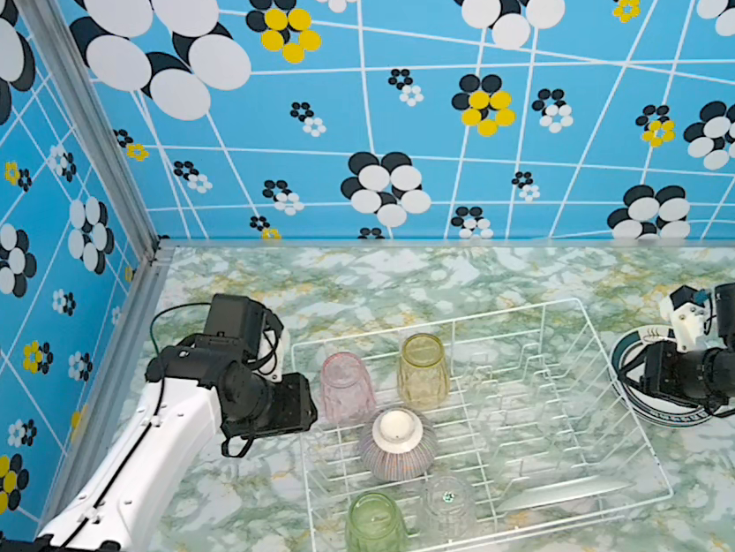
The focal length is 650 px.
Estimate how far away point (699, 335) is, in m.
0.80
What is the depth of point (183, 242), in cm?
125.6
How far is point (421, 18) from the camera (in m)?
0.94
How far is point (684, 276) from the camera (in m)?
1.18
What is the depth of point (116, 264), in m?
1.18
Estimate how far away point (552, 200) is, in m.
1.20
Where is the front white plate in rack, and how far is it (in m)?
(561, 493), 0.762 m
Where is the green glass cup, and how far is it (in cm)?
(374, 523), 78.7 cm
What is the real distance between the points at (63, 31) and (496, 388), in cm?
82.9
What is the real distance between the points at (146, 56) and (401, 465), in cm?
71.4
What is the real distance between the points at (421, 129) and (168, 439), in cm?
72.2
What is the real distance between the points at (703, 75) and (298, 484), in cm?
86.8
